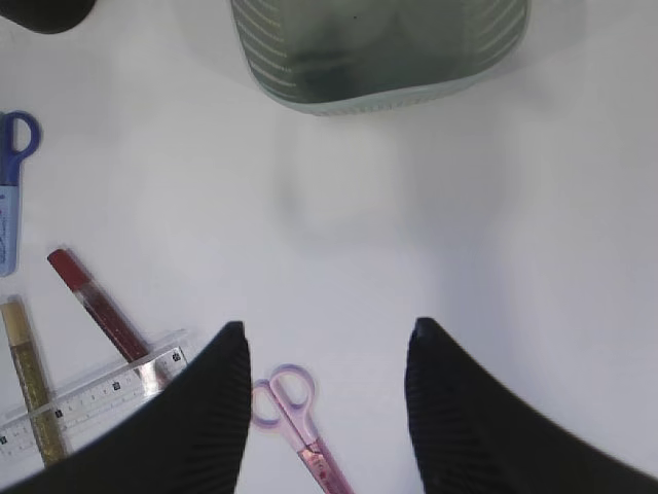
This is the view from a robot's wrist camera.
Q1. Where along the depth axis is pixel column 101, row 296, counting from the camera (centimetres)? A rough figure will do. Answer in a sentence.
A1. Along the camera's viewing axis, pixel column 101, row 296 is 37 centimetres out.

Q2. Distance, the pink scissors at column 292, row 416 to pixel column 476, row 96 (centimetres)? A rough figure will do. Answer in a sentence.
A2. Between the pink scissors at column 292, row 416 and pixel column 476, row 96, the distance is 25 centimetres.

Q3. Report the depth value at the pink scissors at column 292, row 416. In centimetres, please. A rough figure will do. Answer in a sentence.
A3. The z-distance from the camera to the pink scissors at column 292, row 416 is 36 centimetres.

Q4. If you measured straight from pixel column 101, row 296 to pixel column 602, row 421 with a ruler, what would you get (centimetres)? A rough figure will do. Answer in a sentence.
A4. Pixel column 602, row 421 lies at a distance from pixel column 101, row 296 of about 36 centimetres.

